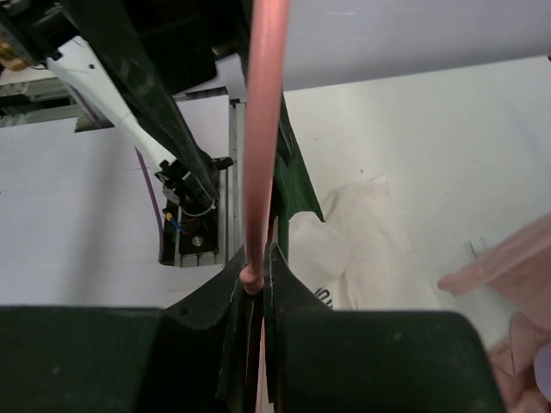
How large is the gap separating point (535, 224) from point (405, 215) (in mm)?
299

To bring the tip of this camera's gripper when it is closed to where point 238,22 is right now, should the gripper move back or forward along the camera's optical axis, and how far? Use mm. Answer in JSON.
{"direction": "forward", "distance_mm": 19}

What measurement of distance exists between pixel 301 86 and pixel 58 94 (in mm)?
612

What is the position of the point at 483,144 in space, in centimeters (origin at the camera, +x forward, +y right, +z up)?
(63.1, 39.2, 12.6)

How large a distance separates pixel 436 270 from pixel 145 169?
0.58 m

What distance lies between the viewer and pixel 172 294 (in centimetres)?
55.0

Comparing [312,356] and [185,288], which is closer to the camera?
[312,356]

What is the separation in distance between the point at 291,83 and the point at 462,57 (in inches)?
15.57

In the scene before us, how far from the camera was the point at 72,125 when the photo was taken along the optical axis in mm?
798

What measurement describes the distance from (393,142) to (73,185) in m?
0.66

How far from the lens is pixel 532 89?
0.69 m

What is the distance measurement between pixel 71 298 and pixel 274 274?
1.963ft

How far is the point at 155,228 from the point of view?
624 millimetres

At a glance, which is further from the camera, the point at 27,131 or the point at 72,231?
the point at 27,131

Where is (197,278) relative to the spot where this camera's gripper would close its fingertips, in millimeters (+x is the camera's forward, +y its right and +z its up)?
(410, -124, -94)

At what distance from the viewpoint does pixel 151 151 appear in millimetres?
485

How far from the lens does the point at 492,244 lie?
51.0 centimetres

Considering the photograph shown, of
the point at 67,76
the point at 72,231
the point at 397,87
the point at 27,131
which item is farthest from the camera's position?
the point at 27,131

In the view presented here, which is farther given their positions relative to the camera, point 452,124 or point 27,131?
point 27,131

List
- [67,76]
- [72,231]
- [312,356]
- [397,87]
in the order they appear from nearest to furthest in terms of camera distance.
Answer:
[312,356]
[67,76]
[72,231]
[397,87]

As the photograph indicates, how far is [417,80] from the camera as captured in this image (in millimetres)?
742

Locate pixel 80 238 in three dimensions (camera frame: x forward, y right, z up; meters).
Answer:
(0.632, -0.369, -0.051)

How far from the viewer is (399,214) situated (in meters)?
0.57

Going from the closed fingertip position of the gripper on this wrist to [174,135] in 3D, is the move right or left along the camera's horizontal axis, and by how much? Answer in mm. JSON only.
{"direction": "left", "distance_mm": 44}

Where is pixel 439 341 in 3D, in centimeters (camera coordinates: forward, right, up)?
(3.3, 1.6, -1.3)

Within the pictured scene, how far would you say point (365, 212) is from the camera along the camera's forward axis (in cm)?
58.1

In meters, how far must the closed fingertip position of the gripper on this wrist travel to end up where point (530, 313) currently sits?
0.35
